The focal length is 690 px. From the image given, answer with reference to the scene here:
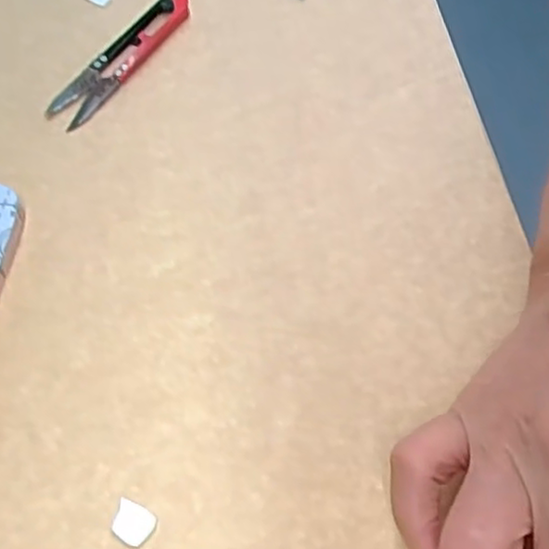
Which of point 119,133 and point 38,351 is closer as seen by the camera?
point 38,351

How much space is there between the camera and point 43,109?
0.351m

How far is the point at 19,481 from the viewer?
0.849 feet

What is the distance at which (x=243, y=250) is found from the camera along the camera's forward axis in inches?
12.06

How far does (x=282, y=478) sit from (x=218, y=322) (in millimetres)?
70

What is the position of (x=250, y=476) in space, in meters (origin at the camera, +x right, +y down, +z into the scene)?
(-0.009, 0.075, 0.258)

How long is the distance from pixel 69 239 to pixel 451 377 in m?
0.178

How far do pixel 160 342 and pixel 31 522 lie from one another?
0.083m

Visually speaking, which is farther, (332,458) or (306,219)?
(306,219)

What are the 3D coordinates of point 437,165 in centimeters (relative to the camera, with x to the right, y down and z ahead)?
(7.6, -5.1, 32.5)

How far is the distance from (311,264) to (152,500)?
11.6cm

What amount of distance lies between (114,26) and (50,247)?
0.148 meters

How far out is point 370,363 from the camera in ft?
0.911

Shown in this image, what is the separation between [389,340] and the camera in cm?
28.2

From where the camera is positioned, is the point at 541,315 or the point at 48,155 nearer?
the point at 541,315

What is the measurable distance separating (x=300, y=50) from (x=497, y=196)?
0.131m

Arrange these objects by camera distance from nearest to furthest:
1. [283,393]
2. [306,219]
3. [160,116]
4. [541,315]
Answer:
1. [541,315]
2. [283,393]
3. [306,219]
4. [160,116]

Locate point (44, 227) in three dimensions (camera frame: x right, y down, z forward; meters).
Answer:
(-0.107, -0.022, 0.318)

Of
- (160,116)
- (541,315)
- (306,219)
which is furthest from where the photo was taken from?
(160,116)

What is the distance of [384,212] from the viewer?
1.030 ft

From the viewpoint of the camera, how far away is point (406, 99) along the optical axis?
34.8cm

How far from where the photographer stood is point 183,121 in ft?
1.139

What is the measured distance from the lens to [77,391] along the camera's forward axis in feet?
0.905
